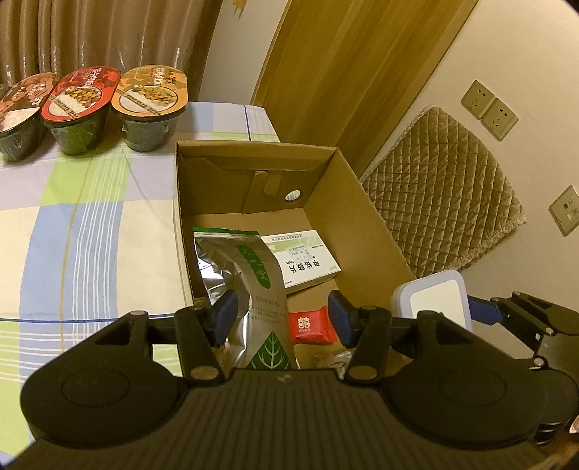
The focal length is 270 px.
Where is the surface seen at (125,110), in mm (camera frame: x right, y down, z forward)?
(-234, -177, 310)

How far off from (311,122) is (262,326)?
26.10 inches

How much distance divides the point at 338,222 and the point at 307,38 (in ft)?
1.473

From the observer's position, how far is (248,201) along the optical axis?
14.55 inches

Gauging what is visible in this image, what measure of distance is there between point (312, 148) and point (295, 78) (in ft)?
1.259

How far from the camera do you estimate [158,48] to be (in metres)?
0.957

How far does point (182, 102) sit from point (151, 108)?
0.054 m

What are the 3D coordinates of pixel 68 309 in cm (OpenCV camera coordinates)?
(-24.9, 8.8, 22.3)

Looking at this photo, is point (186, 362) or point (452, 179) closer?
point (186, 362)

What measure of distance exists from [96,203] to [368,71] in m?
0.689

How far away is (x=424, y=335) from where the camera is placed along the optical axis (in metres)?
0.074

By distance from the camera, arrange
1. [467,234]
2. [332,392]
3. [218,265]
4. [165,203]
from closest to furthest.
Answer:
[332,392] → [218,265] → [165,203] → [467,234]

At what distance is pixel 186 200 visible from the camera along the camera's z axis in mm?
331

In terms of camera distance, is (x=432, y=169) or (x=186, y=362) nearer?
(x=186, y=362)

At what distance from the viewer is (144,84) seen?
0.357 meters

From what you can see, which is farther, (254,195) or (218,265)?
(254,195)

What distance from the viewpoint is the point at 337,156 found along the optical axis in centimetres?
33.7

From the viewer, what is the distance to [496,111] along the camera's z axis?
0.467 m

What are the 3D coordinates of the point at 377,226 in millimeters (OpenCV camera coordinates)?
(101, -7, 290)

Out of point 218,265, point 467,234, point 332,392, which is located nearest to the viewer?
point 332,392

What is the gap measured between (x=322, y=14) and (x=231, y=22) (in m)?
0.542

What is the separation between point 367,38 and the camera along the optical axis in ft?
1.680

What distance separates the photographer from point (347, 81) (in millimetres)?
618
